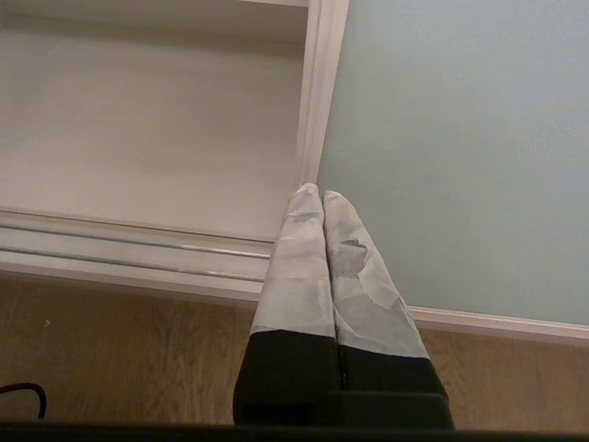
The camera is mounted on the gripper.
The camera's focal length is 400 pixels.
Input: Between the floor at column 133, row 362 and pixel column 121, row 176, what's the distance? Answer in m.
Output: Straight line: 0.333 m.
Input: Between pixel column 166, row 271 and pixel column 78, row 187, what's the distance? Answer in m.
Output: Straight line: 0.235 m.
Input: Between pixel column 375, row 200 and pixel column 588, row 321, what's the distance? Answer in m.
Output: Straight line: 0.529 m.
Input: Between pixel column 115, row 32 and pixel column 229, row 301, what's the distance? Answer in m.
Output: Straight line: 0.661 m.
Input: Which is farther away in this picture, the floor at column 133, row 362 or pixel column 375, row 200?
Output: The floor at column 133, row 362 is more distant.
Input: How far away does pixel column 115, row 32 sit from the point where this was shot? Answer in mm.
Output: 875 mm.
